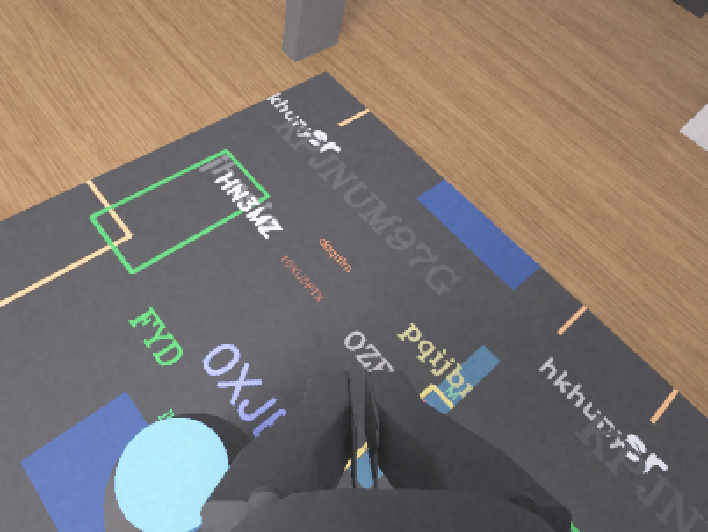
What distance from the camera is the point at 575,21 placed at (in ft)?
6.848

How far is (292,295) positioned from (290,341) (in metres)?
0.036

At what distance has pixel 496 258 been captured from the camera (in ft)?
1.388

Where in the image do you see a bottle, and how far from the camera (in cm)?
(169,476), 13.1 cm

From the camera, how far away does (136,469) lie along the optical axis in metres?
0.130

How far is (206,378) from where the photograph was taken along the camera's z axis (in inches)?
12.71

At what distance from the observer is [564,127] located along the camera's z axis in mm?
1741

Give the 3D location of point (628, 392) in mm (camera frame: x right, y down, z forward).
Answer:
(198, 93, 386)

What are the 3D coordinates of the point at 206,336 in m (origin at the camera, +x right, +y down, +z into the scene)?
(-0.103, 0.049, 0.337)

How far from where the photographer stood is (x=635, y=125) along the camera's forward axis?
1820 mm

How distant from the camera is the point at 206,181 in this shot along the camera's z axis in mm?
401

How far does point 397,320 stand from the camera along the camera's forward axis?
0.375 m
